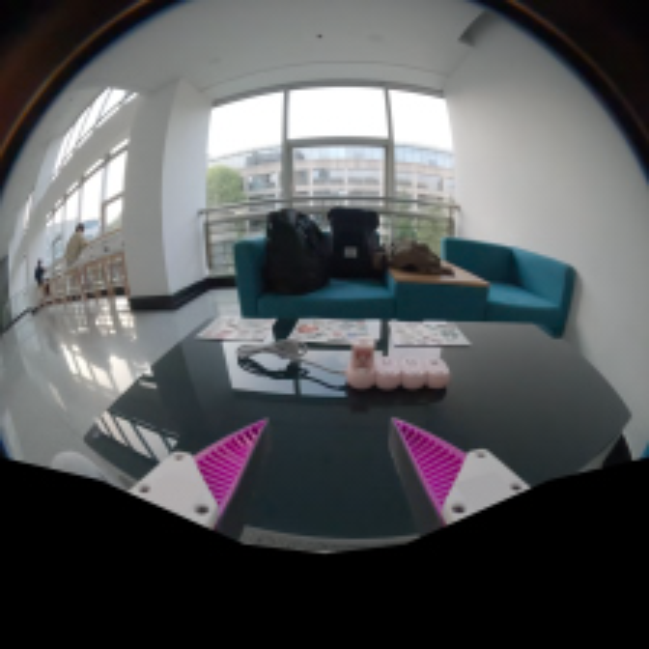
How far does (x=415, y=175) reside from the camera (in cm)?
263.2

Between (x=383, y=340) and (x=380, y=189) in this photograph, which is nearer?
(x=383, y=340)

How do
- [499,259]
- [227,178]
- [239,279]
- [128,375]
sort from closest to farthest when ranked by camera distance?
[239,279], [128,375], [499,259], [227,178]

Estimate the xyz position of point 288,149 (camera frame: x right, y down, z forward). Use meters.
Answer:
(-0.481, -2.278, 2.710)

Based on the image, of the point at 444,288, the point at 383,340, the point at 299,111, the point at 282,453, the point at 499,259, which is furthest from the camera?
the point at 299,111

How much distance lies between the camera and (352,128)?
8.240 feet

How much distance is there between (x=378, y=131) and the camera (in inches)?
97.95

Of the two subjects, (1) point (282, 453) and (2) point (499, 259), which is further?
(2) point (499, 259)

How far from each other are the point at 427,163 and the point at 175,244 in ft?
10.600

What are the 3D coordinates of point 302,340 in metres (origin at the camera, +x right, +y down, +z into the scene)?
(-0.056, 0.042, 0.632)

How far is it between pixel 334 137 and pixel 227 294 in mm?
2428

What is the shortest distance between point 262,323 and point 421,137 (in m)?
3.247

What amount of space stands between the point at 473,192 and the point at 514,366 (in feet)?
8.149

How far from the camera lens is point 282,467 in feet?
0.940

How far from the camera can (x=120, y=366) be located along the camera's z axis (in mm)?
1372

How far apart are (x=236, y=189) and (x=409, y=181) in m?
2.292

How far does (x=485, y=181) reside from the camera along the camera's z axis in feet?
5.854

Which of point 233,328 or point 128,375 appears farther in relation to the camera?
point 128,375

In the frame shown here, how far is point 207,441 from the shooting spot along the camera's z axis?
1.043ft

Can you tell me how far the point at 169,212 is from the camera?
7.396 ft

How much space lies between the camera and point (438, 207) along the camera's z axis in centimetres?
262.3

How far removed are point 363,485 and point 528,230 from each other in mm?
1994

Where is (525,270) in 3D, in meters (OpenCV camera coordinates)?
(1.385, -0.364, 1.300)
